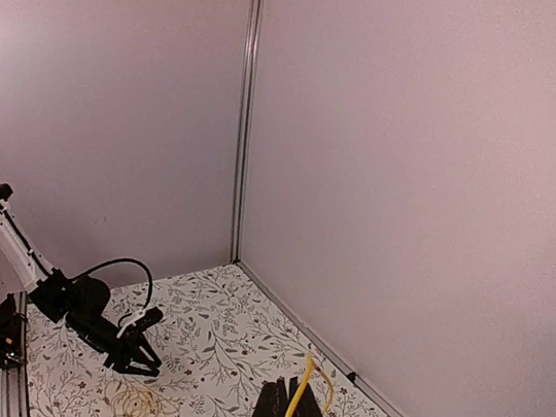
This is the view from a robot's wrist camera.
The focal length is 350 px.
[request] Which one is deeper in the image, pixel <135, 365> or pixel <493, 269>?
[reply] Pixel <135, 365>, it's more distant.
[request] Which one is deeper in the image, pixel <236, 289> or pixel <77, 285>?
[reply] Pixel <236, 289>, it's more distant.
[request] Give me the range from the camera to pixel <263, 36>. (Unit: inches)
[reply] It's 37.5 inches away.
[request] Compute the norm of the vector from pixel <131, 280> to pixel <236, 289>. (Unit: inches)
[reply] Best guess: 13.8 inches.
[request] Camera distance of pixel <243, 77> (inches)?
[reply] Maybe 40.2 inches.
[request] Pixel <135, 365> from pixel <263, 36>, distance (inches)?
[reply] It's about 36.3 inches.
